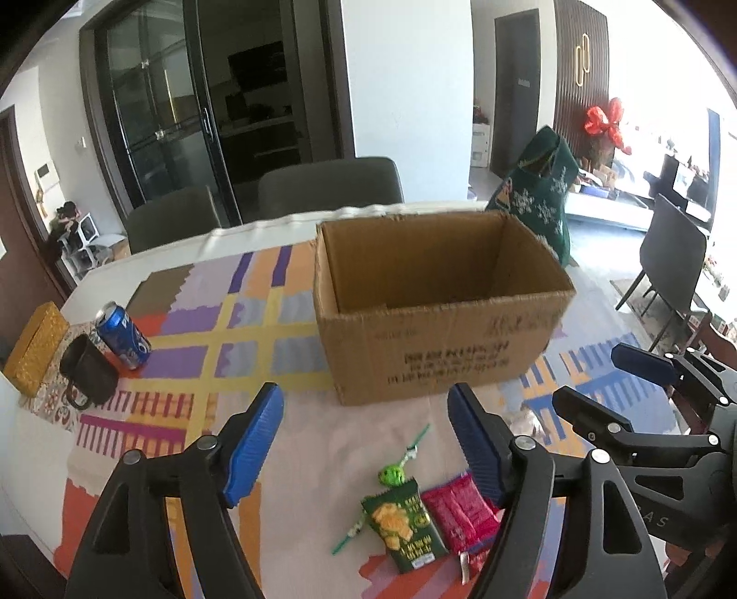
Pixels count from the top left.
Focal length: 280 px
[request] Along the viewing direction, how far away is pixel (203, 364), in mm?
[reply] Around 358 mm.
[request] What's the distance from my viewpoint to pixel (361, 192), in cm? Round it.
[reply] Around 67 cm.
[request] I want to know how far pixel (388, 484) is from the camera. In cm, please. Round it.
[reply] Around 23 cm.
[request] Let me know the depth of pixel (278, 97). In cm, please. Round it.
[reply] Around 254 cm.
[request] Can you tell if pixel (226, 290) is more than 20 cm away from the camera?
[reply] Yes.
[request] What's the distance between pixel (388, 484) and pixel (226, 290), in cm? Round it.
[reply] Around 42 cm.
